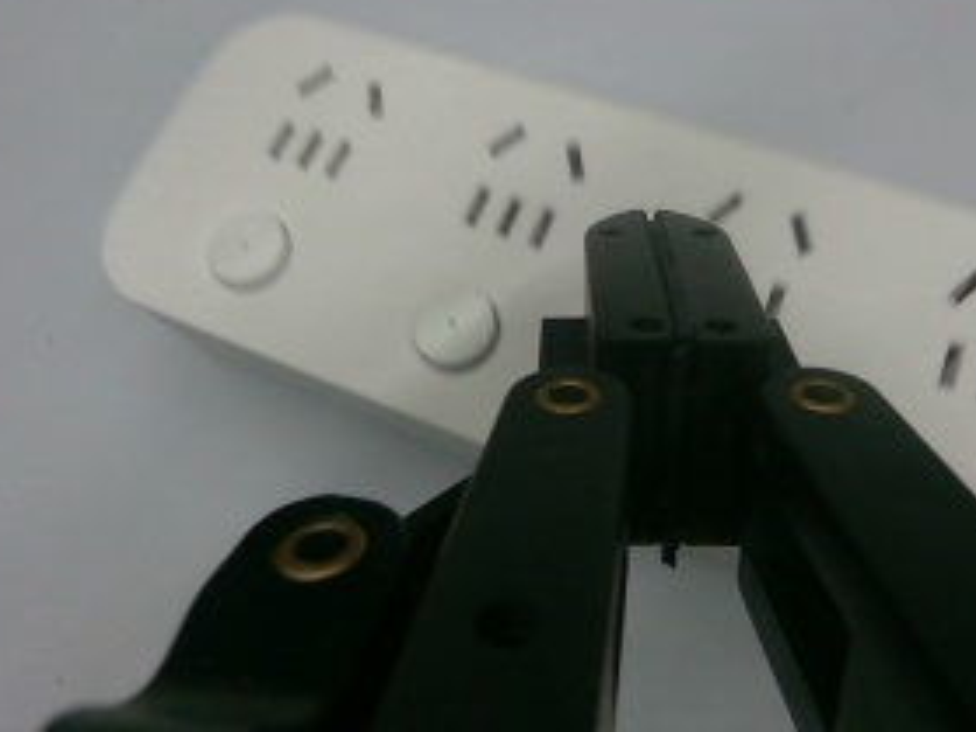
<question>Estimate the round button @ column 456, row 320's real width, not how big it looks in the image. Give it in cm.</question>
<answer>1.4</answer>
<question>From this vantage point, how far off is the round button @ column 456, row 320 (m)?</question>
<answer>0.128</answer>
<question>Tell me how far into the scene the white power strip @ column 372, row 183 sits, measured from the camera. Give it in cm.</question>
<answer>14.0</answer>
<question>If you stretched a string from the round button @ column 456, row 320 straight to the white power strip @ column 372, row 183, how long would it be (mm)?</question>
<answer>33</answer>
